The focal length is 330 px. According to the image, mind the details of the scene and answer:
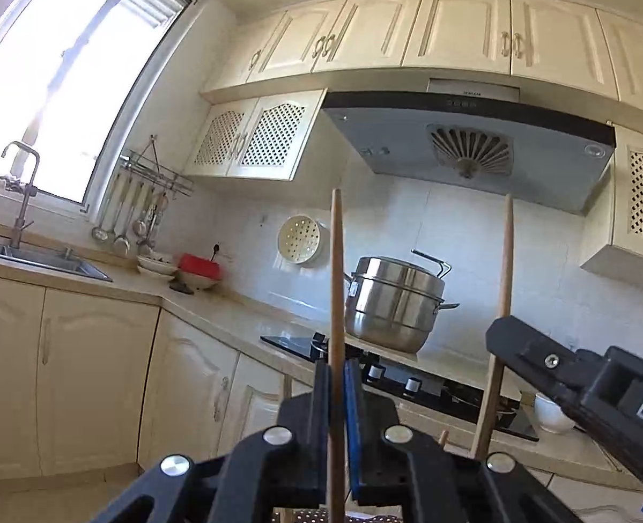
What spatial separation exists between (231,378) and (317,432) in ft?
2.771

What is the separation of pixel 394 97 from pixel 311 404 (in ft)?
3.194

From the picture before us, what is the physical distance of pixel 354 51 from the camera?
3.586ft

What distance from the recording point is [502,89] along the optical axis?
844 millimetres

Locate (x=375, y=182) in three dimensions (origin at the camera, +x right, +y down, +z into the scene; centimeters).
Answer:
(23.4, -35.0, 141.8)

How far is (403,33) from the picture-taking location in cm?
100.7

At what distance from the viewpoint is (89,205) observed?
1271 mm

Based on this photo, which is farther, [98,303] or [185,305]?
[185,305]

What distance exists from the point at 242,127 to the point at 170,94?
45.7 cm

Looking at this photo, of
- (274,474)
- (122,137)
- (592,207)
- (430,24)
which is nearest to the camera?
(274,474)

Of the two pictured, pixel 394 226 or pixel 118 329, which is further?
pixel 394 226

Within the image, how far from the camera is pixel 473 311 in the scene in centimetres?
110.3

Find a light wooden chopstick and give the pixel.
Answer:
[337, 278]

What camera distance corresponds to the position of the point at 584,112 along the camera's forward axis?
2.432 feet

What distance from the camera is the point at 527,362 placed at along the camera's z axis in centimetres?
10.5

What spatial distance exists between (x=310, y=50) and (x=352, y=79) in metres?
0.272

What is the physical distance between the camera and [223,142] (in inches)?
59.09

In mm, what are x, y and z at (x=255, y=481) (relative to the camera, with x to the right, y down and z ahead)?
(-14, 45, 56)
